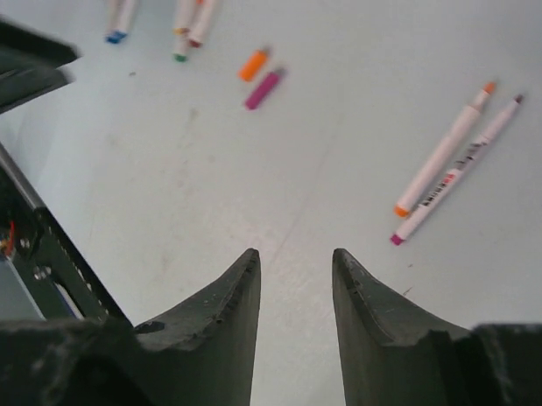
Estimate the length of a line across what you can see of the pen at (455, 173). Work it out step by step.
Physical span ≈ 13.4 cm
Edges: (395, 244), (522, 96)
Apparent span = √((522 − 395)² + (244 − 96)²) = 195 px
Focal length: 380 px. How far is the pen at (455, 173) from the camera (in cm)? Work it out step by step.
Depth = focal length × physical span / apparent span = 380 × 13.4 / 195 = 26.1 cm
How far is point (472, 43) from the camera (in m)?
0.268
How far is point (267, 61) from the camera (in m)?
0.356
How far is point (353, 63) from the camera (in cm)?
31.3
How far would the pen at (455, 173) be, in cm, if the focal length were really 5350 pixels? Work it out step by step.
Depth = focal length × physical span / apparent span = 5350 × 13.4 / 195 = 367.6 cm
